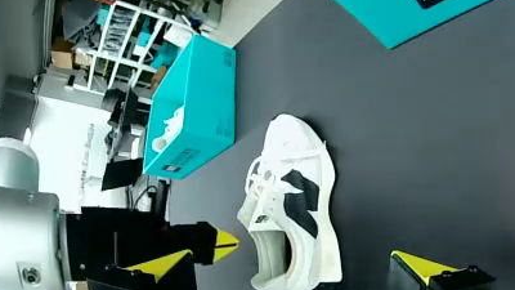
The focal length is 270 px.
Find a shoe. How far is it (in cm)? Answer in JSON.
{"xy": [289, 187], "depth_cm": 37.2}
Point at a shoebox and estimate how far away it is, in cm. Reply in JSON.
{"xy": [200, 84], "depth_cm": 61.7}
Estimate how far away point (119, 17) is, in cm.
259.2
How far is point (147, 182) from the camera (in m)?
1.29
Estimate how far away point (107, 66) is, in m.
3.63
